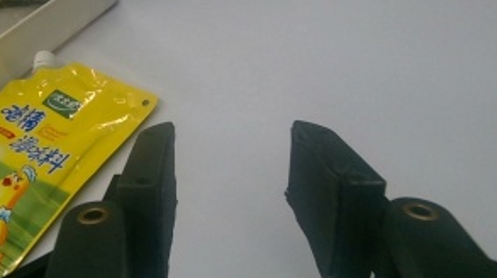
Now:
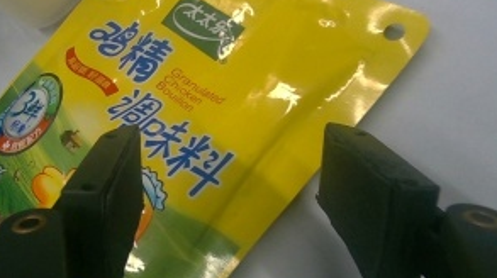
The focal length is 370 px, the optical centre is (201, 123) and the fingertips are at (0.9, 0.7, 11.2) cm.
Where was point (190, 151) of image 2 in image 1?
[50, 155]
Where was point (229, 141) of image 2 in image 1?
[69, 149]
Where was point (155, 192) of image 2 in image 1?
[31, 174]
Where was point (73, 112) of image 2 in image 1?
out of view
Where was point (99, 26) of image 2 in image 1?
[6, 107]
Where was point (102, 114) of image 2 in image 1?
[5, 146]
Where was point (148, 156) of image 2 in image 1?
[29, 161]
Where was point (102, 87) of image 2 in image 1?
[6, 135]
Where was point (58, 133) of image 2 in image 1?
out of view
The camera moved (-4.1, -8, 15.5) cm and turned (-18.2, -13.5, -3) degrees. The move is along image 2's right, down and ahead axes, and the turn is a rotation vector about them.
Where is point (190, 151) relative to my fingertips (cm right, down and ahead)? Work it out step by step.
Same point in image 1: (50, 155)
Lens distortion: small
Corrected for the turn = (50, 155) rotated by (18.2, 13.5, 3) degrees = (144, 32)
Parallax in y = 32 - 151 = -119 px
Pixels from centre = 32 - 123 = -91 px
Depth = (focal length · move down - pixels from centre · move ahead) / parallax = (370 · (-8) - (-91) · 15.5) / (-119) = (-2960 - (-1410.5)) / (-119) = -1549.5 / (-119) = 13.0 cm
Right of the camera = (x - centre x) · depth / focal length = (190 - 201) · 13.0 / 370 = -0.4 cm
Down from the camera = (y - centre y) · depth / focal length = (151 - 123) · 13.0 / 370 = 1.0 cm
Offset = (right, down, depth) - fingertips = (-0.4, 1.0, 13.0) - (0.9, 0.7, 11.2) = (-1.3, 0.3, 1.8) cm
Is that point where the fingertips would close? no
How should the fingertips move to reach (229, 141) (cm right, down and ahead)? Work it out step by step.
Same point in image 1: (69, 149)
Lens distortion: small
Corrected for the turn = (69, 149) rotated by (18.2, 13.5, 3) degrees = (161, 26)
Parallax in y = 26 - 141 = -115 px
Pixels from centre = 26 - 123 = -97 px
Depth = (focal length · move down - pixels from centre · move ahead) / parallax = (370 · (-8) - (-97) · 15.5) / (-115) = (-2960 - (-1503.5)) / (-115) = -1456.5 / (-115) = 12.7 cm
Right of the camera = (x - centre x) · depth / focal length = (229 - 201) · 12.7 / 370 = 1.0 cm
Down from the camera = (y - centre y) · depth / focal length = (141 - 123) · 12.7 / 370 = 0.6 cm
Offset = (right, down, depth) - fingertips = (1.0, 0.6, 12.7) - (0.9, 0.7, 11.2) = (0.1, -0.1, 1.5) cm
Is that point where the fingertips would close? maybe
